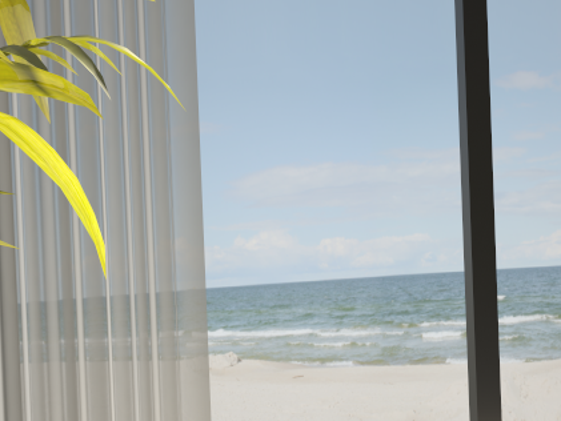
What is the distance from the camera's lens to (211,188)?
44.7ft

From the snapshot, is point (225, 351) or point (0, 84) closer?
point (0, 84)

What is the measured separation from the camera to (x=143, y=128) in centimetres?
297

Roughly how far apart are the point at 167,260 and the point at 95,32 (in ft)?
1.95

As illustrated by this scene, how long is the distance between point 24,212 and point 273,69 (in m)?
10.9

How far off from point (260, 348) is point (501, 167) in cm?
356

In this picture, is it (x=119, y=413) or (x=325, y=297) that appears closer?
(x=119, y=413)

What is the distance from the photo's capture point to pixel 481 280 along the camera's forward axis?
11.0 feet

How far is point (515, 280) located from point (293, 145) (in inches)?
121

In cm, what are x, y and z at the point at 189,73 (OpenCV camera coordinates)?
(-23, -35, 302)

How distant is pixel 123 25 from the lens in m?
3.02

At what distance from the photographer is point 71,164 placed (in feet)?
9.59

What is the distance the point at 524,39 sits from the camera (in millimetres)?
13961

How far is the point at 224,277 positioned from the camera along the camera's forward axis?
536 inches

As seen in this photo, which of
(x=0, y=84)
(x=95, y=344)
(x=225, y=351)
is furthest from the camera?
(x=225, y=351)

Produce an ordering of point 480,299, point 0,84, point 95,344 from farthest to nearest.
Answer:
point 480,299 → point 95,344 → point 0,84

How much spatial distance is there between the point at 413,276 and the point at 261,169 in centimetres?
219

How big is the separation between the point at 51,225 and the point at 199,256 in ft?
1.24

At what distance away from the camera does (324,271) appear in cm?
1380

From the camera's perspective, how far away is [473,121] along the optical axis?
11.0 ft

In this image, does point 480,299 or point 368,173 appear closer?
point 480,299

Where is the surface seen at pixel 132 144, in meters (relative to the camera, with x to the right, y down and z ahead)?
(-0.38, -0.17, 3.01)

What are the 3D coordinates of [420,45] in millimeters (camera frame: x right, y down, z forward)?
(1649, -1935, 13934)
